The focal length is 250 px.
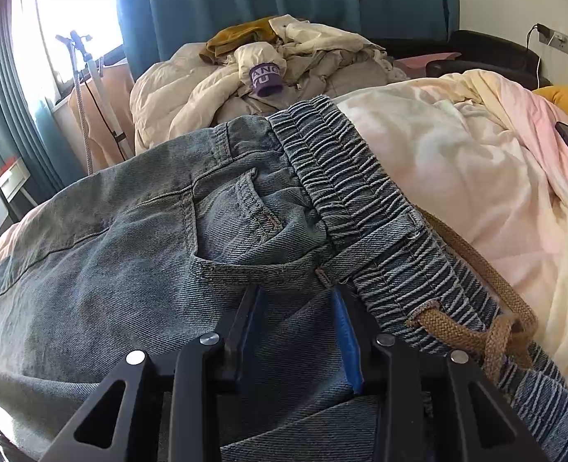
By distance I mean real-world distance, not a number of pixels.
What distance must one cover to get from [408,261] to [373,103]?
0.198 metres

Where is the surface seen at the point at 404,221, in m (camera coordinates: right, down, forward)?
(0.067, -0.005, 0.129)

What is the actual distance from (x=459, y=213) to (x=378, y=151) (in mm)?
82

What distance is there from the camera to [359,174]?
0.147m

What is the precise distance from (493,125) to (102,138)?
1344mm

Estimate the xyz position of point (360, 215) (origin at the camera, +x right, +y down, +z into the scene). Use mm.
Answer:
(43, -9, 138)

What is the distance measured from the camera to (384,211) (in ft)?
0.443

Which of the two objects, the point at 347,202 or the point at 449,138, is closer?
the point at 347,202

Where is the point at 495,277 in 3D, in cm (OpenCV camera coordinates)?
(11.9, 2.7, 10.4)

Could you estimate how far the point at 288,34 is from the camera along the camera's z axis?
609 millimetres

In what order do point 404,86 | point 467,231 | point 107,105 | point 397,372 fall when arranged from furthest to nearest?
point 107,105
point 404,86
point 467,231
point 397,372

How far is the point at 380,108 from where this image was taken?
9.02 inches

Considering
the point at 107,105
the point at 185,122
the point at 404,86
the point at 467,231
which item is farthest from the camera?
the point at 107,105

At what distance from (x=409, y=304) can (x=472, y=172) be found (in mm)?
125

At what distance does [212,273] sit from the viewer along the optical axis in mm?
125

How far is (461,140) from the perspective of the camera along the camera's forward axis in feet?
0.590

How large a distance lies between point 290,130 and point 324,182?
0.056m

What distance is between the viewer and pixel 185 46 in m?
0.787

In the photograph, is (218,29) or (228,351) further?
(218,29)

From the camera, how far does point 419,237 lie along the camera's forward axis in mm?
123

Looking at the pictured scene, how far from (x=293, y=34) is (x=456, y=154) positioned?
691 mm

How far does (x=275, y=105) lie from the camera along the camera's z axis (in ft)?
1.979

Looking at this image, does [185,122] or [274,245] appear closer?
[274,245]
